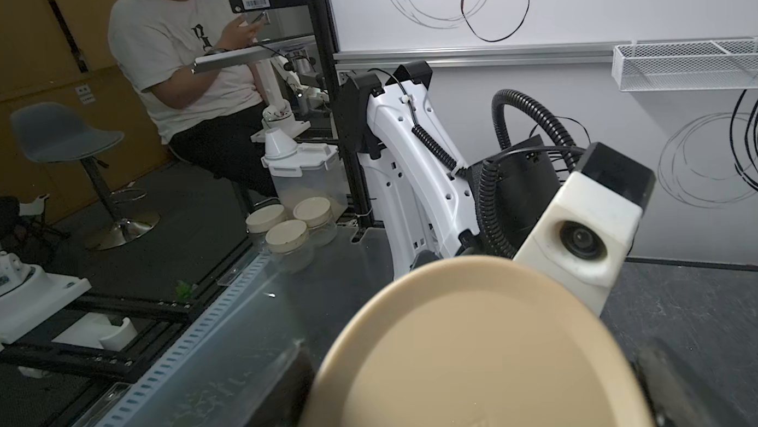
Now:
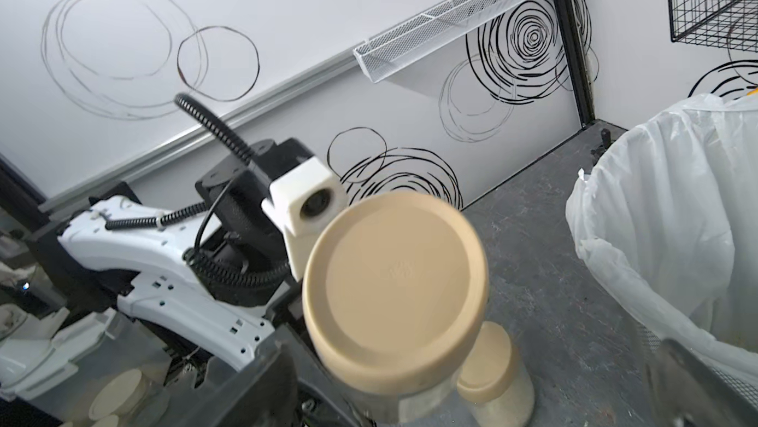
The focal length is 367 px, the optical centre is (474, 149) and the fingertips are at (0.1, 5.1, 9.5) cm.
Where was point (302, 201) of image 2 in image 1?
[571, 222]
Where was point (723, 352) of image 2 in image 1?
out of view
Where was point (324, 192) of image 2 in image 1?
[601, 242]
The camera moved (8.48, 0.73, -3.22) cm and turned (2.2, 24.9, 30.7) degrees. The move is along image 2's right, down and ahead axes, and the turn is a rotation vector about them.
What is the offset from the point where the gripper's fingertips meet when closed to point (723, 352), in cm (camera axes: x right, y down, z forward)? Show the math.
Match in image 1: out of view, so can't triangulate
Depth ≈ 19.8 cm
Right of the camera ≈ 13.5 cm
Down from the camera ≈ 10.2 cm
From the fingertips = (right, down, depth) - fingertips = (13.5, 10.2, 19.8) - (0.1, 5.1, 9.5) = (13.4, 5.1, 10.3) cm
Is that point where the fingertips would close? no
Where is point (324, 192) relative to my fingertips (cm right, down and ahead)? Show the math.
Match in image 1: (601, 242)
Lens distortion: small
Corrected for the turn = (601, 242) rotated by (-2.2, -24.9, -30.7) degrees = (475, 217)
Parallax in x = 475 - 324 = 151 px
Pixels from centre = 475 - 474 = 1 px
Depth = (focal length × move right - pixels from centre × move ahead) / parallax = (367 × 8.48 - 1 × (-3.22)) / 151 = (3112.16 - (-3.22)) / 151 = 3115.38 / 151 = 20.6 cm
Right of the camera ≈ -8.4 cm
Down from the camera ≈ 2.2 cm
From the fingertips = (right, down, depth) - fingertips = (-8.4, 2.2, 20.6) - (0.1, 5.1, 9.5) = (-8.5, -2.9, 11.1) cm
Is that point where the fingertips would close? no
